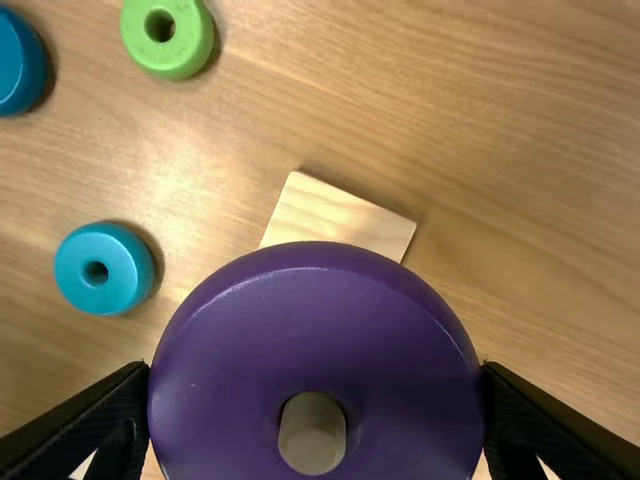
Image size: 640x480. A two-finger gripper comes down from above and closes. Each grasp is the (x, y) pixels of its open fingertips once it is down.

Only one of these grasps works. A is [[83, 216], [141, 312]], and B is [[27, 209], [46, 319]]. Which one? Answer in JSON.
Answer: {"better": "A", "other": "misses"}

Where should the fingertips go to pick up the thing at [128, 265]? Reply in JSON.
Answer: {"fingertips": [[79, 210], [142, 318]]}

